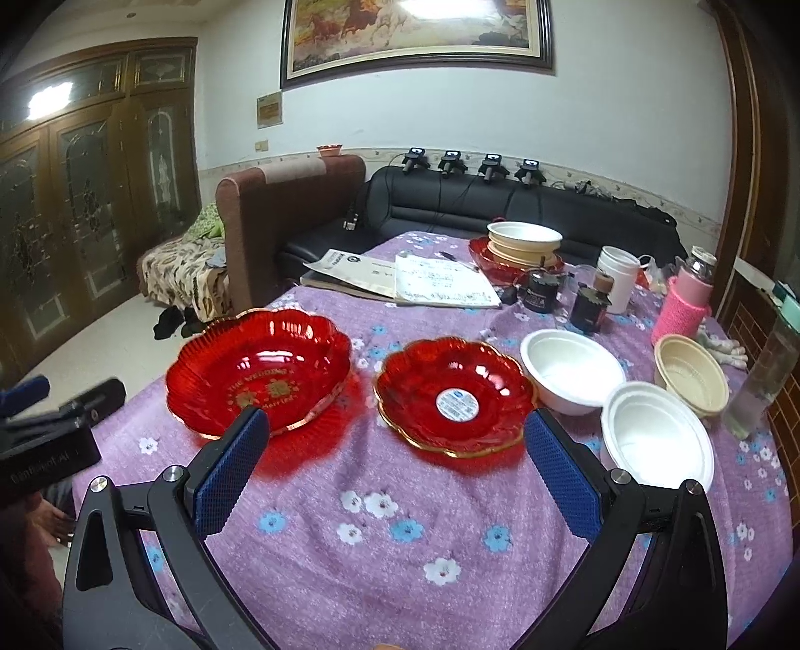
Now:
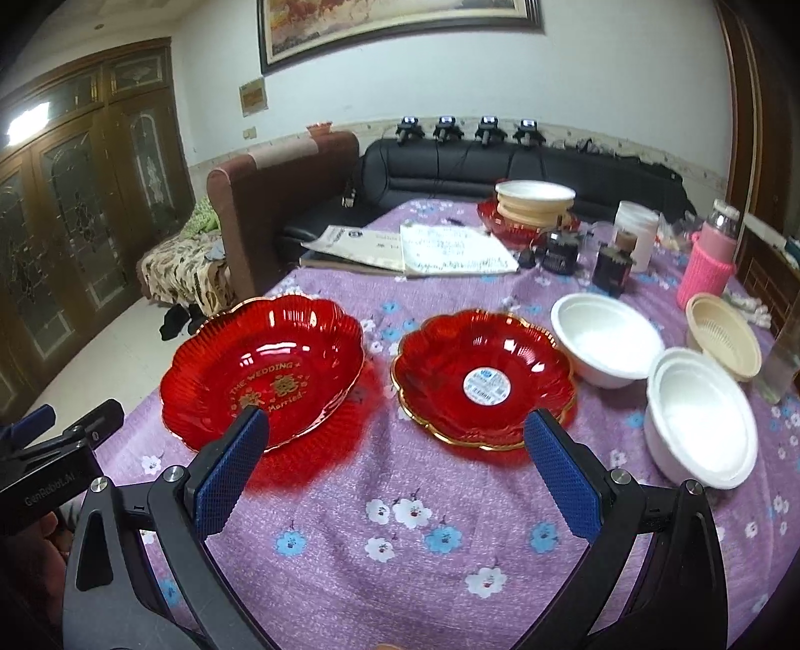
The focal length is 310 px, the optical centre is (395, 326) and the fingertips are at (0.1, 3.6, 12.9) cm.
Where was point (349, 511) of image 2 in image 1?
[326, 498]
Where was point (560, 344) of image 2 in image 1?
[528, 373]
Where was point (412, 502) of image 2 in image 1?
[382, 496]
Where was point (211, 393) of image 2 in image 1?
[211, 388]
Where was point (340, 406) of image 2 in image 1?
[326, 410]
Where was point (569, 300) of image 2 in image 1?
[540, 335]
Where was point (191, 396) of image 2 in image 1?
[192, 389]
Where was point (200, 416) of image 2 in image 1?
[199, 406]
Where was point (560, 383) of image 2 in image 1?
[523, 407]
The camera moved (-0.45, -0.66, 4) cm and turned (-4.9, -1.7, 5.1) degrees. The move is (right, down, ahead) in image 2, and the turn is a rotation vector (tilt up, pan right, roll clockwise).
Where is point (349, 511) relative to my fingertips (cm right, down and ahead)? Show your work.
Same point in image 1: (326, 498)
Lens distortion: large, but it mostly cancels out here
Corrected for the turn = (326, 498) rotated by (4.9, 1.7, -5.1) degrees = (352, 469)
Shift in y = 469 - 511 = -42 px
Pixels from centre = 469 - 326 = 143 px
Depth = (focal length * move down - pixels from centre * move ahead) / shift = (310 * (-0.66) - 143 * 4) / (-42) = (-204.6 - 572) / (-42) = -776.6 / (-42) = 18.5 cm
Right of the camera: about -3.2 cm
Down from the camera: about 12.8 cm
Offset = (right, down, depth) - fingertips = (-3.2, 12.8, 18.5) - (0.1, 3.6, 12.9) = (-3.3, 9.2, 5.6) cm
Would closing now pinch that exact spot? no
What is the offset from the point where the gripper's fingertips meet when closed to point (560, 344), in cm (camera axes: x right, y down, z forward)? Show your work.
Same point in image 1: (528, 373)
Lens distortion: too large to triangulate
Depth: about 25.6 cm
Right of the camera: about 15.2 cm
Down from the camera: about 1.6 cm
Offset = (right, down, depth) - fingertips = (15.2, 1.6, 25.6) - (0.1, 3.6, 12.9) = (15.1, -2.0, 12.7) cm
Would closing now pinch that exact spot? no
